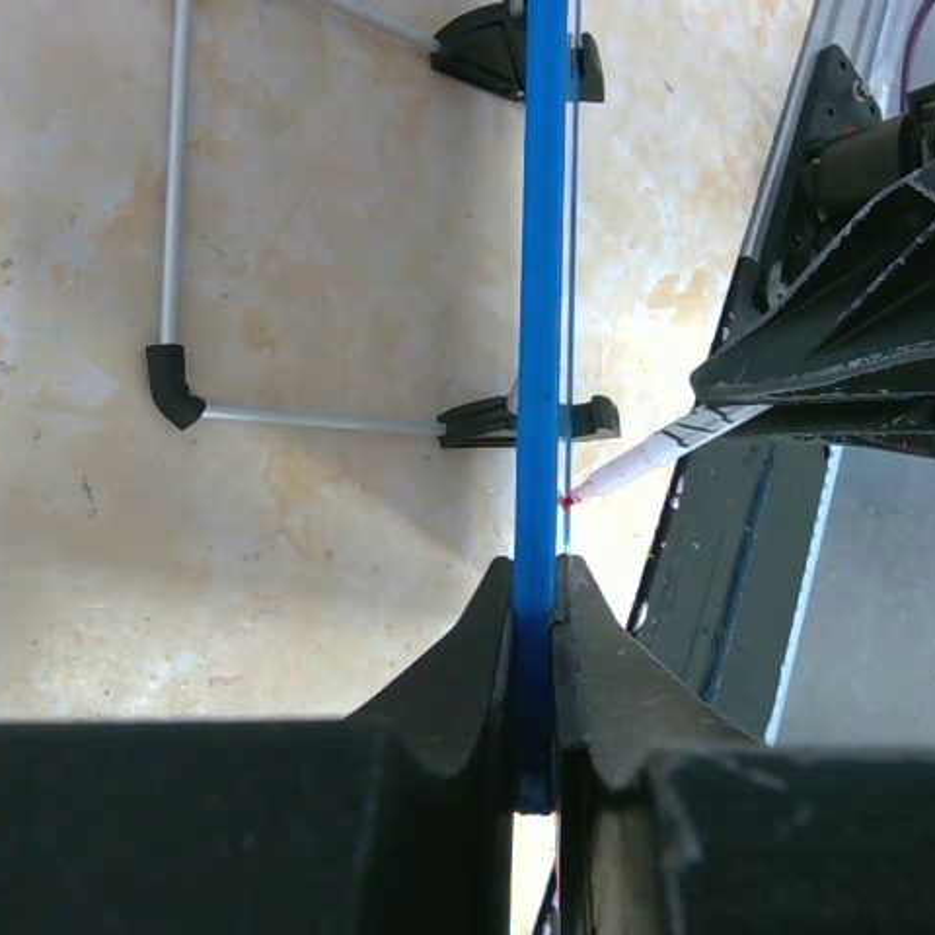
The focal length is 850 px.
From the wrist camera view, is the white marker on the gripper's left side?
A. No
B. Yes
A
